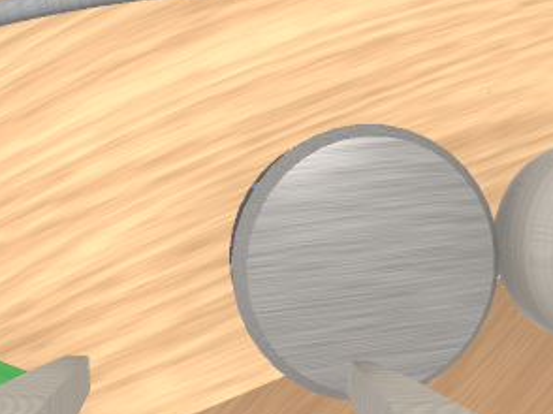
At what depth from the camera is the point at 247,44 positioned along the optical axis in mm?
187

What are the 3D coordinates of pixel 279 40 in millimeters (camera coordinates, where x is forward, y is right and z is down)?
(189, 2, -59)

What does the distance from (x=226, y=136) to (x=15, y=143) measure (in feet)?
0.24

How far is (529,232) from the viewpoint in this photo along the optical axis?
0.15 meters

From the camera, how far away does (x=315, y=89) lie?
0.624ft

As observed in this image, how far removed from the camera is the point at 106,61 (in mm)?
182

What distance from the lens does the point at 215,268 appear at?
0.618 ft

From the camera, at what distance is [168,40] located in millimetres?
184

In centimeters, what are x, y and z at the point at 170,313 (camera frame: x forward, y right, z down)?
(18.7, -3.7, 3.7)

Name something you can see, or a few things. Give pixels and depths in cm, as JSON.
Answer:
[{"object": "can", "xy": [363, 256], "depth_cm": 15.8}]

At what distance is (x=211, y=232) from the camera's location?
0.616 feet

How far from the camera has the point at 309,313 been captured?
0.16 meters
